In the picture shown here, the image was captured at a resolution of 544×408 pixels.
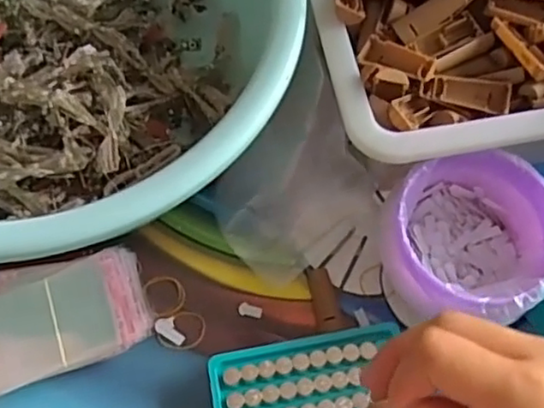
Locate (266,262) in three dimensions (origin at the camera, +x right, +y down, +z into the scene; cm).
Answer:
(-0.4, 4.3, 48.8)

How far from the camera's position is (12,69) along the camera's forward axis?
0.485 m

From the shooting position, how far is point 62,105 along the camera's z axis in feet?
1.555

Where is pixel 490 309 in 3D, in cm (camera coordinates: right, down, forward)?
(13.4, 6.5, 39.5)

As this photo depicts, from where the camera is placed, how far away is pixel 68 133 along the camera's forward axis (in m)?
0.475

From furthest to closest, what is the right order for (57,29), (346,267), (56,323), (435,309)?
1. (57,29)
2. (346,267)
3. (56,323)
4. (435,309)

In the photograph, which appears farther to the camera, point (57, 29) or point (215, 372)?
point (57, 29)

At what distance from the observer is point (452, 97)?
0.415 metres

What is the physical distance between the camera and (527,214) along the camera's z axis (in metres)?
0.445

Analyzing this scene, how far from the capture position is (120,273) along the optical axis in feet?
1.518

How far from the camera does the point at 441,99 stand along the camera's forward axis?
41.4 centimetres

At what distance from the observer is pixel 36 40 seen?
53.9 cm

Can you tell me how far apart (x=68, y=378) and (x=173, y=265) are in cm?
10.4

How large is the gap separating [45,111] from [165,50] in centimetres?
11.6

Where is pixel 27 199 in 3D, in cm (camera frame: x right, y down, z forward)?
(-16.9, -0.4, 46.6)

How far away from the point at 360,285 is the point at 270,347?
8.9 centimetres

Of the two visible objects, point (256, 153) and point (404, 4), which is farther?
point (256, 153)

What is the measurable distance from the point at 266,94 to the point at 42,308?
0.210 m

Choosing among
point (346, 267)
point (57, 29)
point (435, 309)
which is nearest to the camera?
point (435, 309)

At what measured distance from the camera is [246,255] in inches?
19.14

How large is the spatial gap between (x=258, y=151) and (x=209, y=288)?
0.357ft

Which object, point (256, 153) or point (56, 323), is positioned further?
point (256, 153)

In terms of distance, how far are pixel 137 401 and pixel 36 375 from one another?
0.068 m
